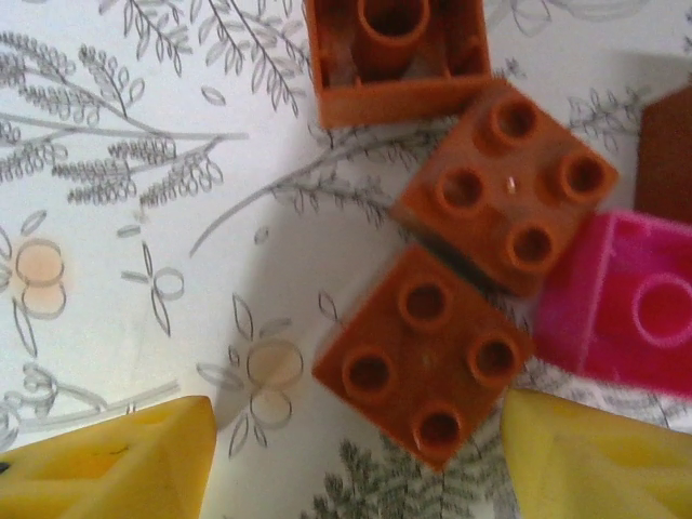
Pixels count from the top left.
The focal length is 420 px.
In terms of distance to the camera, between the orange-brown brick at pixel column 422, row 351 and the surface at column 361, row 226 the larger belongs to the surface at column 361, row 226.
The camera depth at the surface at column 280, row 257 is 9.7 centimetres.
Looking at the surface at column 628, row 397 and the surface at column 517, row 169, what sits nearer the lens is the surface at column 517, row 169.
The camera is separated from the surface at column 101, row 21 by 9.5 centimetres.
The range from the camera to the surface at column 162, row 148 is 9.6 centimetres.
As the crow flies, the surface at column 101, row 21 to the orange-brown brick at pixel column 422, row 351 is 10.2 centimetres.
